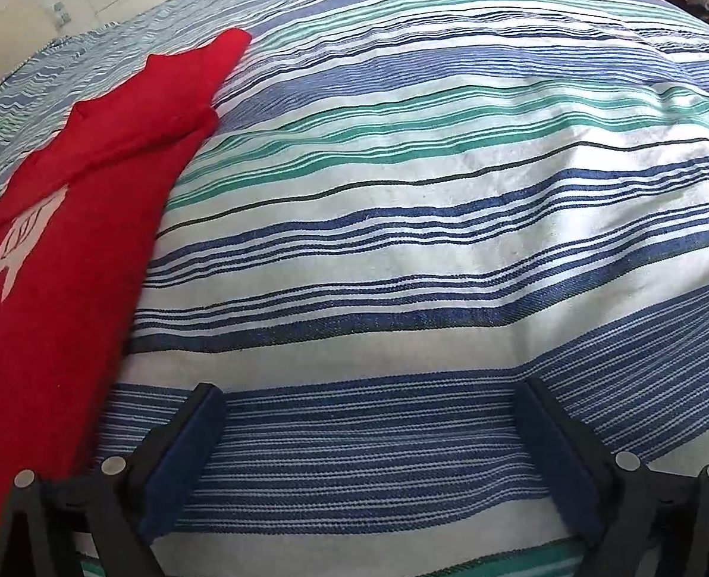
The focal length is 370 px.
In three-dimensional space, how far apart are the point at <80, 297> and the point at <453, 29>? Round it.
11 inches

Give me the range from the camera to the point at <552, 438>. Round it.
3 inches

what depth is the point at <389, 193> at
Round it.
5 inches

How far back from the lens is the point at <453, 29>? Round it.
8 inches

